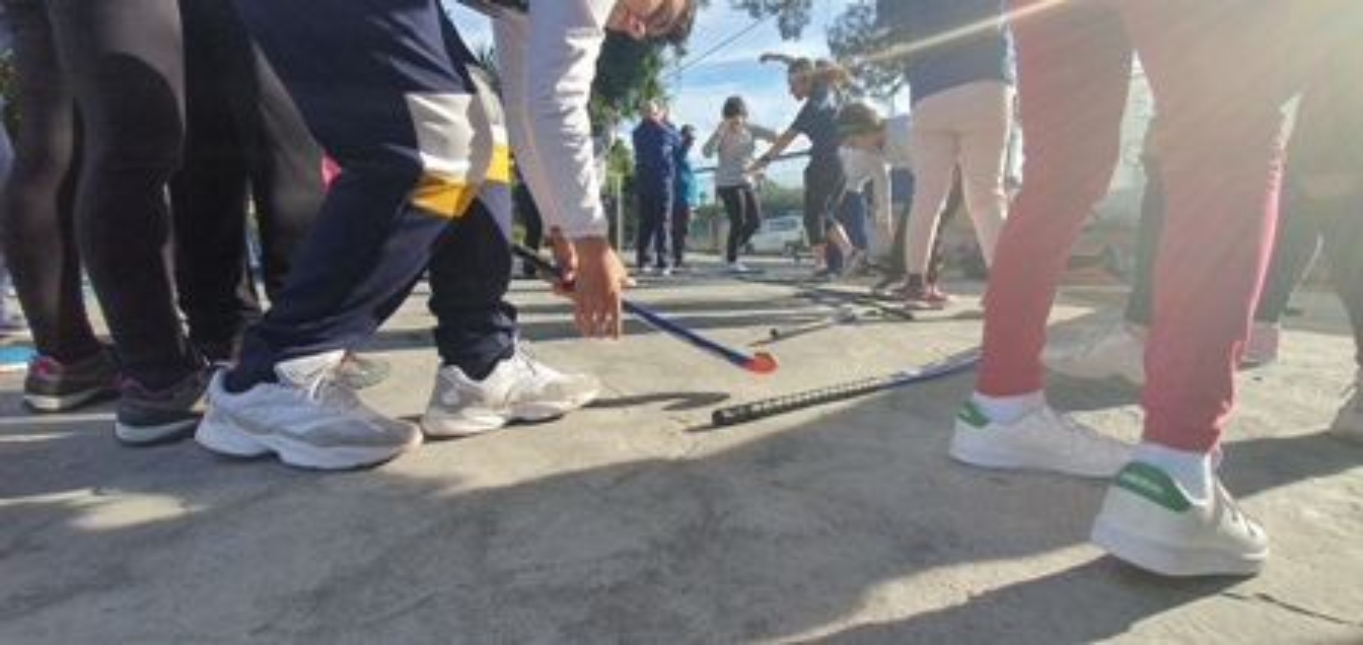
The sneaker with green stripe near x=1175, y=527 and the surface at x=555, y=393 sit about 3.2 feet from each other.
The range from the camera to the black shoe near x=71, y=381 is 5.3 feet.
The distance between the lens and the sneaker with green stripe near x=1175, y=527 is 3.2 feet.
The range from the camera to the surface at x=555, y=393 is 5.1 feet.
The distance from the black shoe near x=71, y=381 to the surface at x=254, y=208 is 1.5 feet.
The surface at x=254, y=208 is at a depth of 5.7 feet.
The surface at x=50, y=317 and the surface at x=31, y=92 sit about 1.3 feet from each other.
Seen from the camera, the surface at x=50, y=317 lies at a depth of 5.3 feet.
